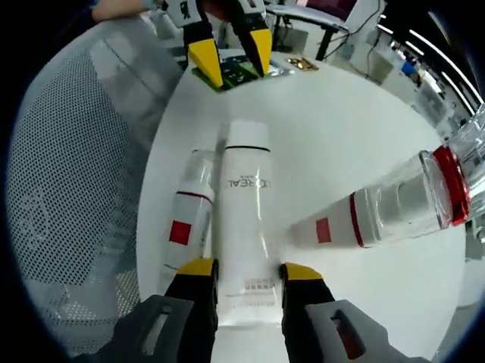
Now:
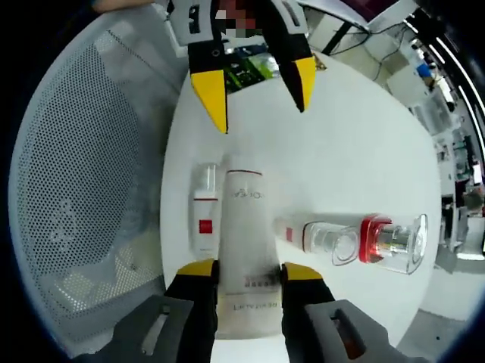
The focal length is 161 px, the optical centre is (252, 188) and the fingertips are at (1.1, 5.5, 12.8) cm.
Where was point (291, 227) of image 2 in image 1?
[325, 216]
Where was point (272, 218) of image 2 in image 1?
[287, 225]
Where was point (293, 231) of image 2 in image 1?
[330, 222]
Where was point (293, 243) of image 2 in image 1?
[333, 242]
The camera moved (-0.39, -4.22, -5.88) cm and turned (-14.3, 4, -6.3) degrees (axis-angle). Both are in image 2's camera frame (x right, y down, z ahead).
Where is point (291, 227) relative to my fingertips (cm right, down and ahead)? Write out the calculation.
Same point in image 1: (325, 216)
Lens distortion: small
Without the rotation = (325, 216) rotated by (14.3, -4, 6.3) degrees = (310, 182)
Parallax in y = 182 - 227 = -45 px
Pixels from centre = 182 - 188 = -6 px
Depth = (focal length * move down - pixels from centre * move ahead) / parallax = (161 * (-4.22) - (-6) * (-5.88)) / (-45) = (-679.42 - 35.28) / (-45) = -714.7 / (-45) = 15.9 cm
Right of the camera ~ 4.0 cm
Down from the camera ~ 3.9 cm
Offset = (right, down, depth) - fingertips = (4.0, 3.9, 15.9) - (1.1, 5.5, 12.8) = (2.9, -1.6, 3.1) cm
Between the fingers? no
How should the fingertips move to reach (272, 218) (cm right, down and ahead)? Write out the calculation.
Same point in image 1: (287, 225)
Lens distortion: small
Without the rotation = (287, 225) rotated by (14.3, -4, 6.3) degrees = (273, 187)
Parallax in y = 187 - 218 = -31 px
Pixels from centre = 187 - 188 = -1 px
Depth = (focal length * move down - pixels from centre * move ahead) / parallax = (161 * (-4.22) - (-1) * (-5.88)) / (-31) = (-679.42 - 5.88) / (-31) = -685.3 / (-31) = 22.1 cm
Right of the camera = (x - centre x) * depth / focal length = (272 - 252) * 22.1 / 161 = 2.7 cm
Down from the camera = (y - centre y) * depth / focal length = (218 - 188) * 22.1 / 161 = 4.1 cm
Offset = (right, down, depth) - fingertips = (2.7, 4.1, 22.1) - (1.1, 5.5, 12.8) = (1.6, -1.4, 9.3) cm
Between the fingers? no
